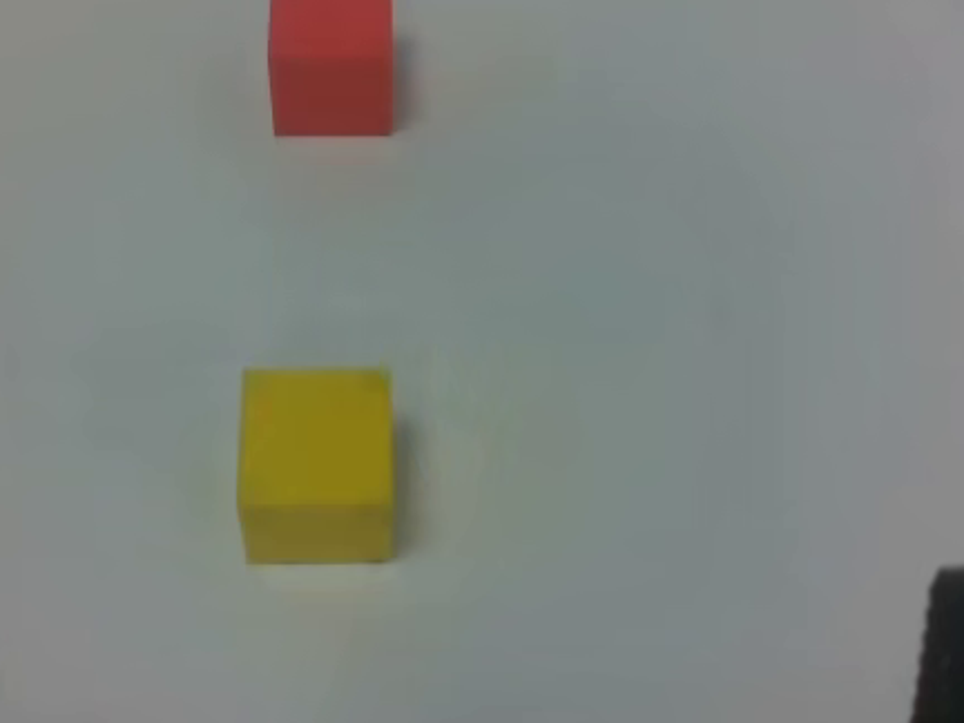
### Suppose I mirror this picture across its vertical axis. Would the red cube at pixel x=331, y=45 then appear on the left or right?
right

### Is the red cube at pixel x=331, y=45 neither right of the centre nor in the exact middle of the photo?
yes

